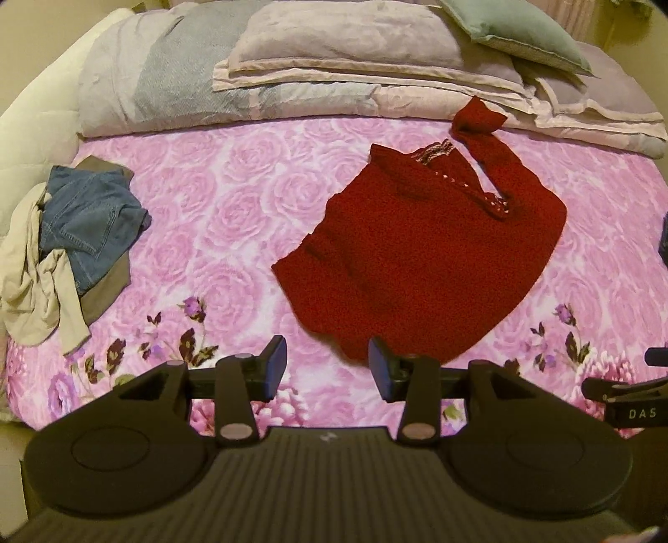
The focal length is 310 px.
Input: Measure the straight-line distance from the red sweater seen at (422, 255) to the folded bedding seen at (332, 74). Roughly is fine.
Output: ~0.44 m
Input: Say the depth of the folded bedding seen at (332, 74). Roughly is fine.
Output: ~0.58 m
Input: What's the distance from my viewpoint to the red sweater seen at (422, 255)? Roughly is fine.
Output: ~0.48 m
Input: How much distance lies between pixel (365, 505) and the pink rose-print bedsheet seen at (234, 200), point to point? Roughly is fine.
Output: ~0.57 m
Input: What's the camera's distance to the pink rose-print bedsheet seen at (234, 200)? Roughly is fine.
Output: ~0.56 m
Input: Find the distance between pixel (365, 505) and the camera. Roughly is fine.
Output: ~0.04 m
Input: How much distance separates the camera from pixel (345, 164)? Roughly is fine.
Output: ~0.59 m
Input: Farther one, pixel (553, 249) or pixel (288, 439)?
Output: pixel (553, 249)
